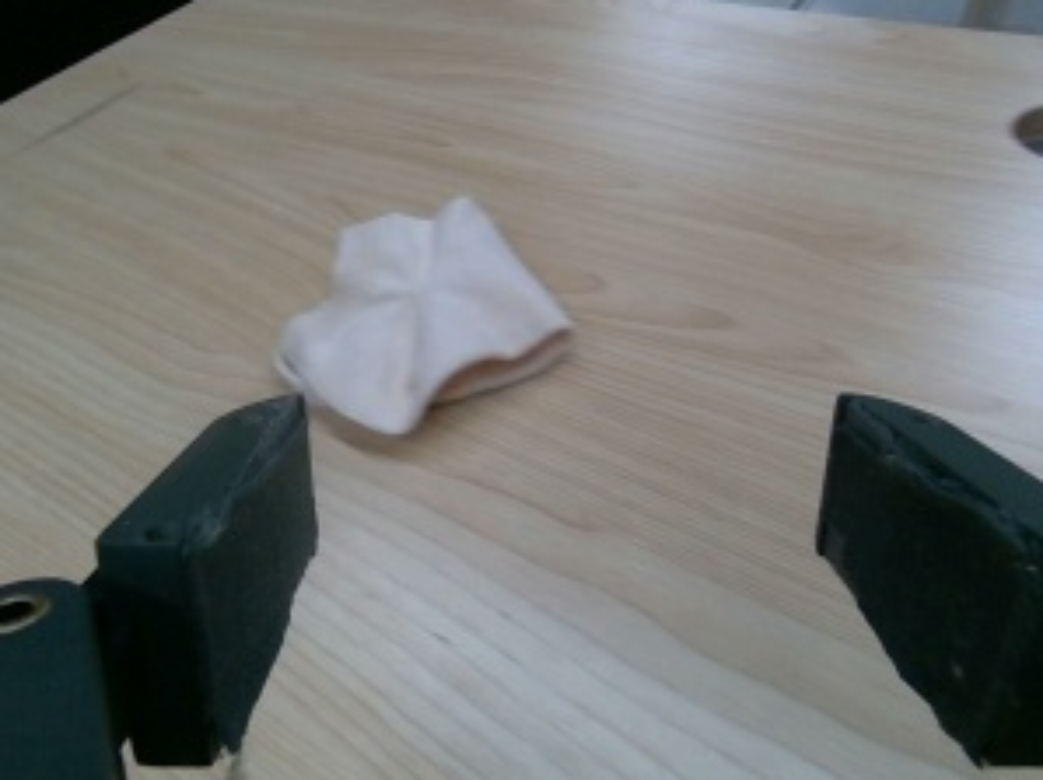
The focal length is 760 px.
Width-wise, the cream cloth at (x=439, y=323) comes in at 0.091 m.
